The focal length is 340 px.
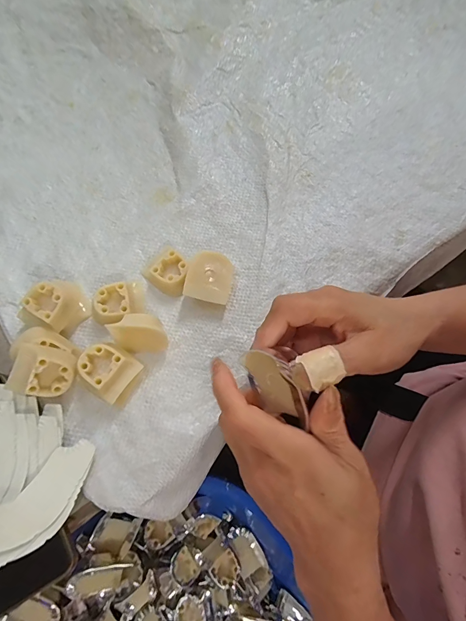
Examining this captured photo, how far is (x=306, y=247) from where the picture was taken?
1.067 ft

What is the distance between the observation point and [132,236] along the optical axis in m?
0.33

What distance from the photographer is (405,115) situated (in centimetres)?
37.3

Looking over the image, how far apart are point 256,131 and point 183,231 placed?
5.51 inches

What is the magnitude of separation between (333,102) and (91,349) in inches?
14.22

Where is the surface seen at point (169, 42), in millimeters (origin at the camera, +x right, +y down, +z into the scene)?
(-73, -309, 399)

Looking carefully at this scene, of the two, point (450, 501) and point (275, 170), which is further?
point (275, 170)

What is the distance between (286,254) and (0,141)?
32.6cm

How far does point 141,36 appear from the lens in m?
0.40

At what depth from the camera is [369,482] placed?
0.634 feet

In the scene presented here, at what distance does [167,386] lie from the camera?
28.4 centimetres

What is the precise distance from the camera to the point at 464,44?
406mm

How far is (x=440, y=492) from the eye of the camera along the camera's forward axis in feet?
0.82

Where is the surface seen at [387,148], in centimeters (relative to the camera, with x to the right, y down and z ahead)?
(16.4, -17.1, 36.0)

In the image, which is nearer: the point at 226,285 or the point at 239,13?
the point at 226,285

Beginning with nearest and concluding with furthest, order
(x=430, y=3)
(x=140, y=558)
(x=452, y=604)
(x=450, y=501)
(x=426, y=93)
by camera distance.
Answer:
(x=452, y=604)
(x=450, y=501)
(x=140, y=558)
(x=426, y=93)
(x=430, y=3)

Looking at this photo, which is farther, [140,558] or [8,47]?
[8,47]

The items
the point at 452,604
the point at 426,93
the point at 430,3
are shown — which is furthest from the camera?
the point at 430,3

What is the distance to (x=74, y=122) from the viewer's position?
1.233ft

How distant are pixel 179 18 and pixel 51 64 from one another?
16.1 cm

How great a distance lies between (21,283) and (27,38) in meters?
0.31

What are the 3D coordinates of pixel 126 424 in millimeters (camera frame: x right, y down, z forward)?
(-87, 94, 275)

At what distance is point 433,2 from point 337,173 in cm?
28.5
